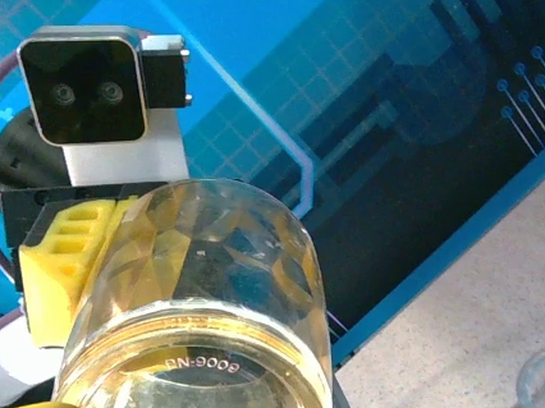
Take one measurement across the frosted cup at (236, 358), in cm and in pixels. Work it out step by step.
Real size ≈ 5.2 cm
Opposite edges: (64, 358), (329, 358)
Size in the image = 329 - 64 = 265 px
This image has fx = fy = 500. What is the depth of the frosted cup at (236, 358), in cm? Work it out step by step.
Depth = focal length * real size / size in the image = 500 * 5.2 / 265 = 9.8 cm
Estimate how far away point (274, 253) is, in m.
0.122
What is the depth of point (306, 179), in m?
0.758
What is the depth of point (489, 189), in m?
0.832
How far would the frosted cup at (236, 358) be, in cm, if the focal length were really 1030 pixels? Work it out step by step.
Depth = focal length * real size / size in the image = 1030 * 5.2 / 265 = 20.2 cm
